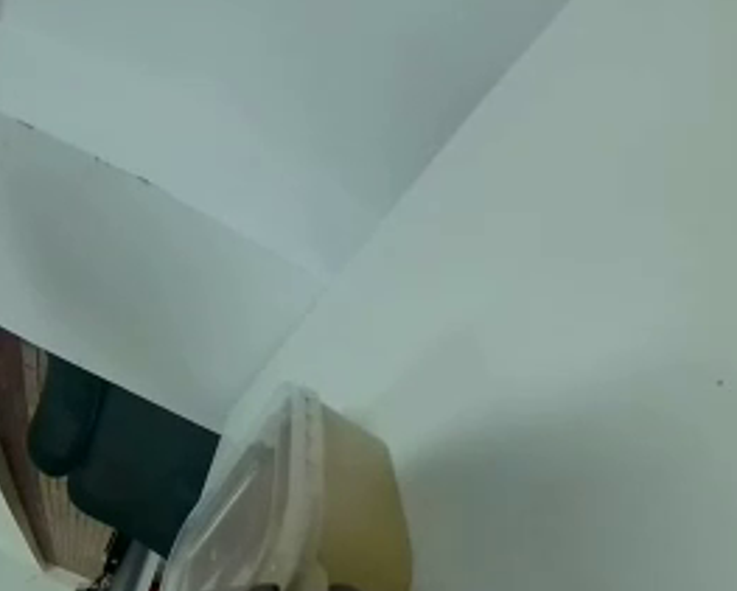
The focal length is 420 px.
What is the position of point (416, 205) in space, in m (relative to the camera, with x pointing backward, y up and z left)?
(-0.335, 0.070, -0.037)

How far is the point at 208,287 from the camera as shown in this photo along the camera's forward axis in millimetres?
457

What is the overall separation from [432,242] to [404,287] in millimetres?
33

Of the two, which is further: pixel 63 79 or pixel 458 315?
pixel 63 79

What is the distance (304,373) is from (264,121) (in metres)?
0.220

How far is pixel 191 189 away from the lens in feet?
1.285

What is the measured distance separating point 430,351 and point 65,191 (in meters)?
0.416

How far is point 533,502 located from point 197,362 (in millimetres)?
522

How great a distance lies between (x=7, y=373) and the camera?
38.17 inches

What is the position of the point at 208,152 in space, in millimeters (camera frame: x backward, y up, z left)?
(-367, 134, 141)

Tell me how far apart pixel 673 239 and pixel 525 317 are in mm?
60

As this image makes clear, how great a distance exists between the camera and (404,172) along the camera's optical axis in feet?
1.209

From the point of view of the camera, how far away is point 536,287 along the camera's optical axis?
0.166 meters

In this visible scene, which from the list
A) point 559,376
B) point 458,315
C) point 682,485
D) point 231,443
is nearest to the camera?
point 682,485

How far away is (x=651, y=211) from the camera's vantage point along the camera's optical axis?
133 mm

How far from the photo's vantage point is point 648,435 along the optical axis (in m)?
0.095

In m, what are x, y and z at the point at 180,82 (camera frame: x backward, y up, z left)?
(-0.326, 0.185, 0.150)

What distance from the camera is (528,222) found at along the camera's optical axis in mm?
193

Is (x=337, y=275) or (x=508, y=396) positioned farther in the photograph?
(x=337, y=275)

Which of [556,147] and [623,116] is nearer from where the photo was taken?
[623,116]

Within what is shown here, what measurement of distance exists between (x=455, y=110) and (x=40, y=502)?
2696 mm

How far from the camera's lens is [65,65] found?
0.308 m

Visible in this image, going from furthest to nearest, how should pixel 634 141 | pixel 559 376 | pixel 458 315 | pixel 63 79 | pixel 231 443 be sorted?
pixel 231 443 > pixel 63 79 > pixel 458 315 > pixel 634 141 > pixel 559 376
